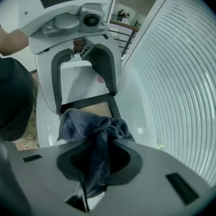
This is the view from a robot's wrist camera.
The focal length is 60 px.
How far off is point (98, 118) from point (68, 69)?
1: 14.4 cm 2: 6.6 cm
1
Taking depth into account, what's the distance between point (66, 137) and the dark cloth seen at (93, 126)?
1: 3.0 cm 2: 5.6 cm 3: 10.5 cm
2
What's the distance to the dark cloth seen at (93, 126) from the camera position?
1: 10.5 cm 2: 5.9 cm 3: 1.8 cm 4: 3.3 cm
1
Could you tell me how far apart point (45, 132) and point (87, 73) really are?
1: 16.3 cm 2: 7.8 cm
1
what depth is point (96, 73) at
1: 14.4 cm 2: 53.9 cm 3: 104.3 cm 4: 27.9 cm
1
